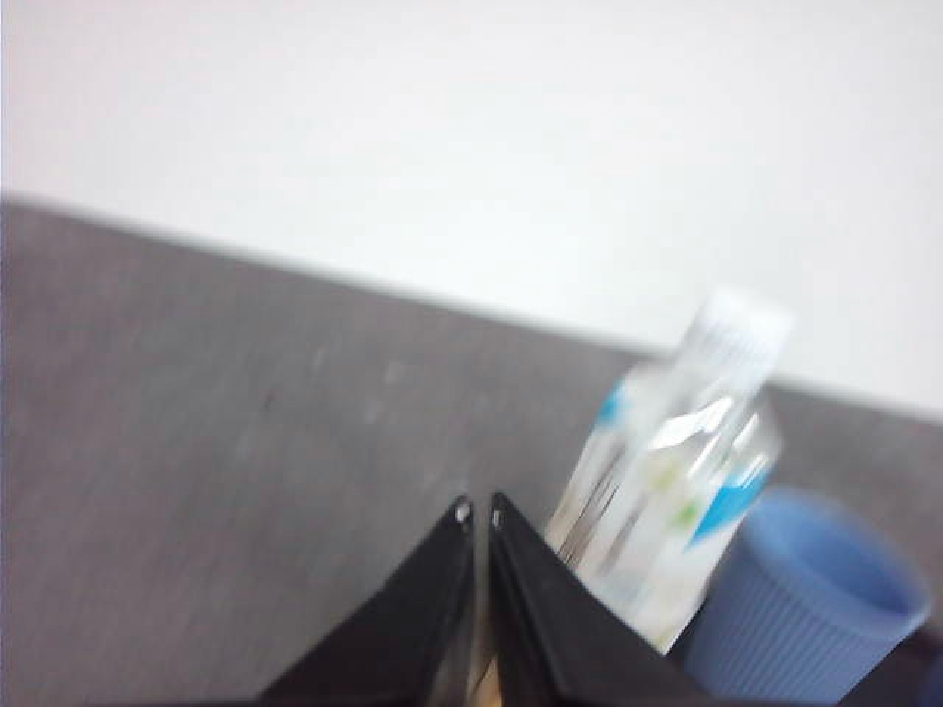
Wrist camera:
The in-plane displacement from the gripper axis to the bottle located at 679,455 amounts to 6.4 centimeters to the right and 3.8 centimeters down.
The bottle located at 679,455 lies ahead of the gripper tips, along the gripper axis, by 9.1 centimeters.
